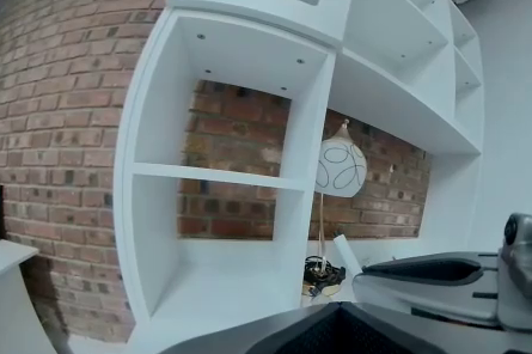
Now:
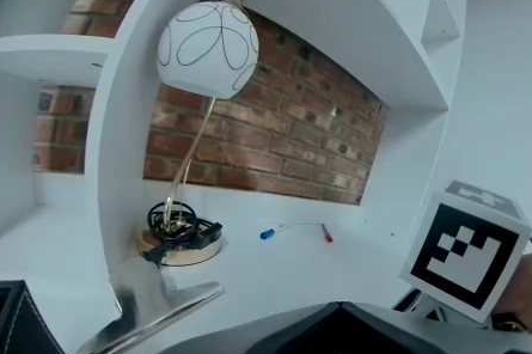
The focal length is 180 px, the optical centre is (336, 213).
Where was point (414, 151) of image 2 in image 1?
[458, 190]
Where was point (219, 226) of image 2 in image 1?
[344, 269]
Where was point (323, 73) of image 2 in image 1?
[380, 141]
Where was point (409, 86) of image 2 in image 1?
[448, 143]
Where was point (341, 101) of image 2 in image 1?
[395, 158]
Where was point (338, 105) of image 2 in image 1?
[394, 163]
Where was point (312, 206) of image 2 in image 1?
[385, 244]
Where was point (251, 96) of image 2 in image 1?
hidden
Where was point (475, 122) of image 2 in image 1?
[503, 161]
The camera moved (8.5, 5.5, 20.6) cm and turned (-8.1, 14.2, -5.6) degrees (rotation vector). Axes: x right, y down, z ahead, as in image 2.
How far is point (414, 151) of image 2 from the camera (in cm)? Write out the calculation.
Match in image 1: (458, 190)
Lens distortion: too large to triangulate
Estimated depth ≈ 58.9 cm
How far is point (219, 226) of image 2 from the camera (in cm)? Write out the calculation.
Match in image 1: (344, 269)
Lens distortion: too large to triangulate
Estimated depth ≈ 26.4 cm
